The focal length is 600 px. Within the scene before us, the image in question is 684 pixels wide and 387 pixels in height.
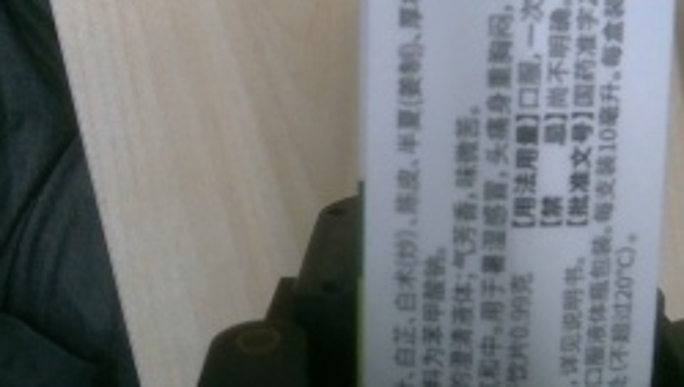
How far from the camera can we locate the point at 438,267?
0.063 meters

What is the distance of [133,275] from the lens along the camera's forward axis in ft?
0.569

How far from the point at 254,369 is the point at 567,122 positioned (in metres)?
0.044

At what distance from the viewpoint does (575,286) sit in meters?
0.062

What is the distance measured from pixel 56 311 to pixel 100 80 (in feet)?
0.507

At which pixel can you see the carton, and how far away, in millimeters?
[515,80], 59 millimeters

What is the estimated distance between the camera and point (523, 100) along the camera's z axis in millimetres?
59

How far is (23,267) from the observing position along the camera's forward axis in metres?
0.280

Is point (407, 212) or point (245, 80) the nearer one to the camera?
point (407, 212)

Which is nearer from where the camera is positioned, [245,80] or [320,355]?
[320,355]

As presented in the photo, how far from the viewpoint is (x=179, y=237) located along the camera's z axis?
0.171 meters

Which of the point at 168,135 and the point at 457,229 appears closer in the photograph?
the point at 457,229

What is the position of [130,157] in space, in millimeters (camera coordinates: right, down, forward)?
(-58, -10, 170)

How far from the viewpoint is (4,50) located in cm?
26.7

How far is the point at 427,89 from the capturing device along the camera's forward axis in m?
0.060

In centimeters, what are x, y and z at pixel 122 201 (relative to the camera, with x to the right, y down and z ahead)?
(-6.0, 0.2, 17.1)

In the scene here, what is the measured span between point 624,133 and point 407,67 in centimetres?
2.3
